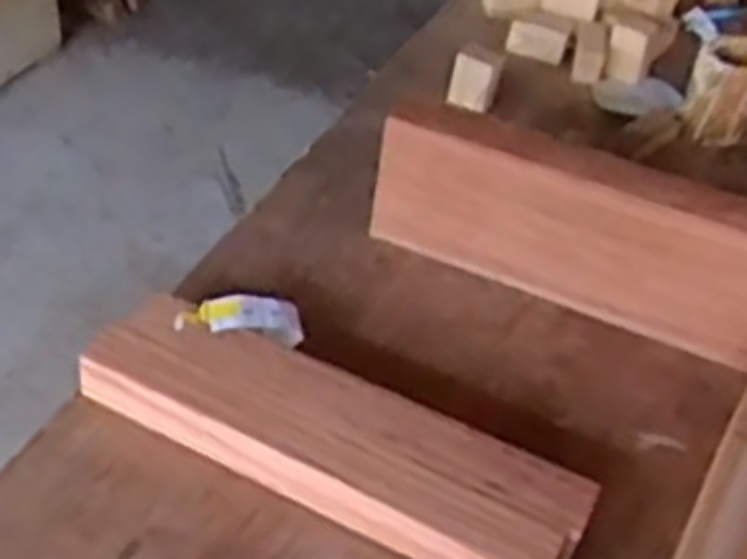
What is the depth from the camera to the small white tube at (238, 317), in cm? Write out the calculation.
Opposite edges: (174, 319), (304, 339)
Real size across the view ≈ 10.4 cm
Size in pixels = √((304 - 174)² + (339 - 319)²) = 132 px
Focal length ≈ 1130 px
Depth = focal length · real size / size in pixels = 1130 · 10.4 / 132 = 89.0 cm
